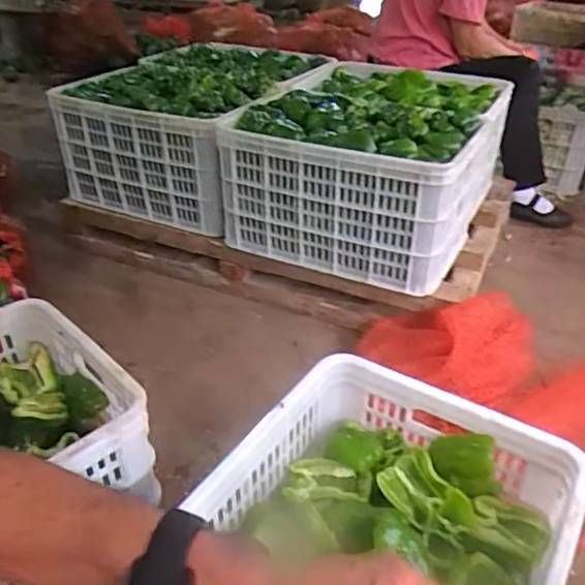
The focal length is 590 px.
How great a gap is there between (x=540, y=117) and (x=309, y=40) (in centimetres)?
81.3

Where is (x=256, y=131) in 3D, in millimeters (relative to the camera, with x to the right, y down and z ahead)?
(-69, -310, 1145)

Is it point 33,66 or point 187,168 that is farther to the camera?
point 33,66

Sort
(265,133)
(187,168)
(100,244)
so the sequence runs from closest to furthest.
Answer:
(265,133) → (187,168) → (100,244)

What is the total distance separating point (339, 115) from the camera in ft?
4.11

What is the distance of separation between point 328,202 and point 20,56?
6.501ft

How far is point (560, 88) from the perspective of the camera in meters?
1.95

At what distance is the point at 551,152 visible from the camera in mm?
1833

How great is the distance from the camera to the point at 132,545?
0.35 meters

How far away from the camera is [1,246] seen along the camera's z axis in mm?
1288

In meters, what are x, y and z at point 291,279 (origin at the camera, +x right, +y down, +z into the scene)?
(-0.001, -0.028, 1.306)

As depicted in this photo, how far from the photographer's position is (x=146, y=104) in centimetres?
123.7

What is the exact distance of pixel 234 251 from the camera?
1.32 meters

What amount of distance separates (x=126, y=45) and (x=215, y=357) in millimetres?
1656

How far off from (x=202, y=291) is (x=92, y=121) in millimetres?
449

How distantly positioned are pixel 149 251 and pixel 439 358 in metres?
0.74

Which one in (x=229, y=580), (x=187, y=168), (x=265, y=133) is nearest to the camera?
(x=229, y=580)

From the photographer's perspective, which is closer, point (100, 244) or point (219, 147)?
point (219, 147)

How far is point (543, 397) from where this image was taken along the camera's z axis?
1.12m

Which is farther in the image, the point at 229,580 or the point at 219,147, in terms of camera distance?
the point at 219,147

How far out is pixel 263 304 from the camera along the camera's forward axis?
1.39m

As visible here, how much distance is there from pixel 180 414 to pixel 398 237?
1.744 feet

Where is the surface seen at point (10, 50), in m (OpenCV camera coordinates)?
(-1.190, -1.024, 2.511)
